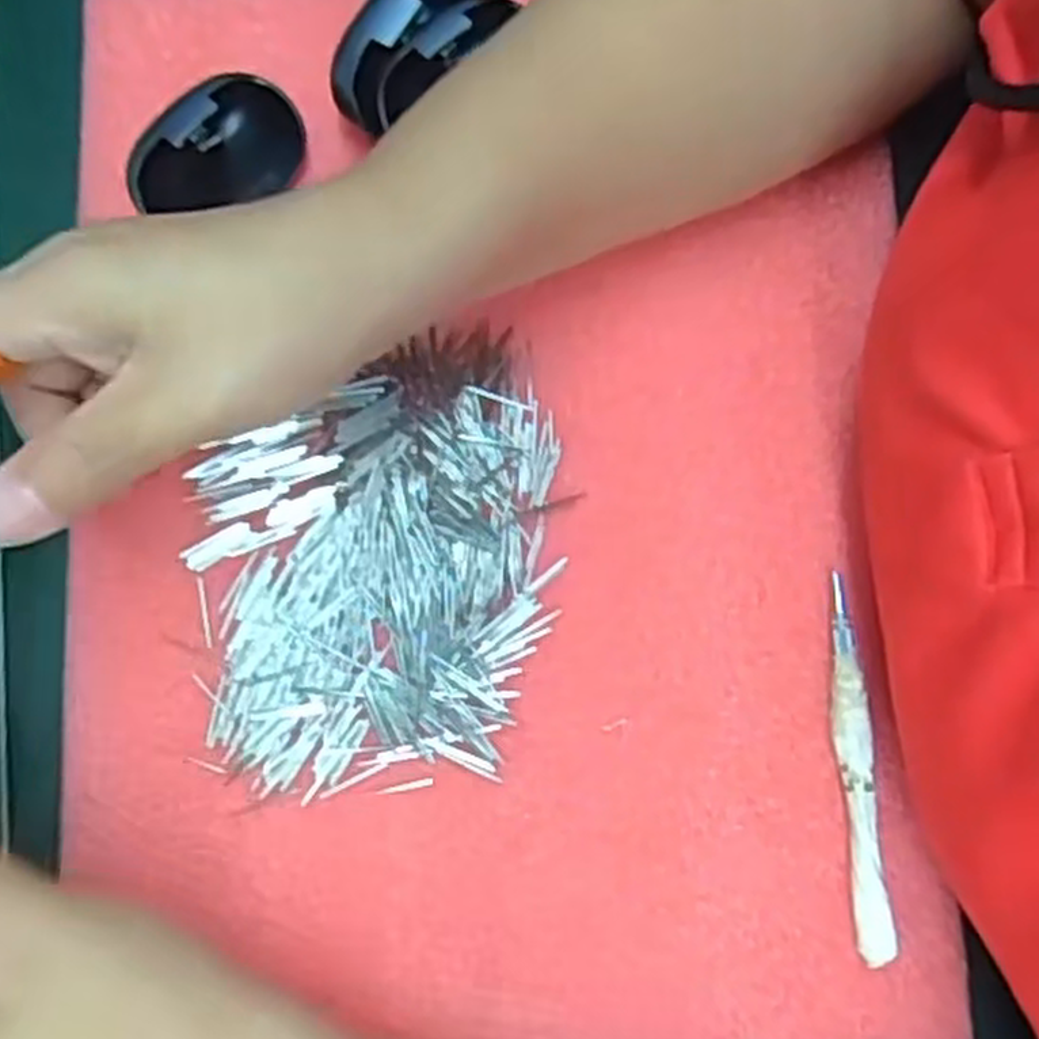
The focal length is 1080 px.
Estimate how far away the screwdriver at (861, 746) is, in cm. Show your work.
Opposite edges: (833, 571), (880, 971)
Physical span across the line of sight ≈ 11.8 cm
Apparent span = sqrt((880 - 833)^2 + (971 - 571)^2) = 403 px
Distance = focal length * physical span / apparent span = 1080 * 11.8 / 403 = 31.6 cm
